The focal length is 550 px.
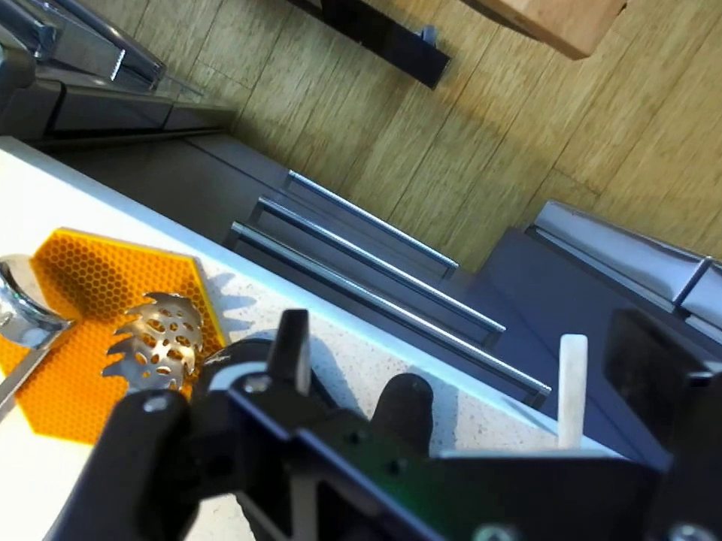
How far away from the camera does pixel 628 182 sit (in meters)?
1.31

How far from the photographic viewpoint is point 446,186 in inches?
50.90

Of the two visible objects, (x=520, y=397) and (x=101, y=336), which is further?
(x=520, y=397)

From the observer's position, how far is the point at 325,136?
1253mm

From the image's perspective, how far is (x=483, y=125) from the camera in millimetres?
1257

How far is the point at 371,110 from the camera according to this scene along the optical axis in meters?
1.24

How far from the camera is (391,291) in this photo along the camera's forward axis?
60.6cm

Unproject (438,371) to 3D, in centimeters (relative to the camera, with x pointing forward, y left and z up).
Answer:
(43.2, -6.0, -7.9)

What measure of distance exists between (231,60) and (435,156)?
0.50 meters

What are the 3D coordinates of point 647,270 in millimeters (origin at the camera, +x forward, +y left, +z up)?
(817, -420, 1)

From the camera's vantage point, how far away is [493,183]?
129.5 cm

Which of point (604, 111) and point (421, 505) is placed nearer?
point (421, 505)

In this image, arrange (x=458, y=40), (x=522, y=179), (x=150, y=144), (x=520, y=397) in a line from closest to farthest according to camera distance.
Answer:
(x=520, y=397)
(x=150, y=144)
(x=458, y=40)
(x=522, y=179)

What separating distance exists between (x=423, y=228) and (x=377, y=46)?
1.377ft

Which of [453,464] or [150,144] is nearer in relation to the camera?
[453,464]

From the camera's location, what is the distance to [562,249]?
1.08 meters

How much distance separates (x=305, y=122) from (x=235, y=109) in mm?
160

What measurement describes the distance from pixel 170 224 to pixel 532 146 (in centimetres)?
104.9

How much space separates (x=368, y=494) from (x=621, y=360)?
0.337 ft

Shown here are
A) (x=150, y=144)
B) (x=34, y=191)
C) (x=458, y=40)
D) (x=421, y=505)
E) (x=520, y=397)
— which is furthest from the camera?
(x=458, y=40)

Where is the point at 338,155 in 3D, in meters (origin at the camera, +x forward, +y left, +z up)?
(1.265, 0.051, 0.263)

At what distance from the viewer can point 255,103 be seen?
4.033 feet

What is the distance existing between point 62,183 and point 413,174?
97.5 cm
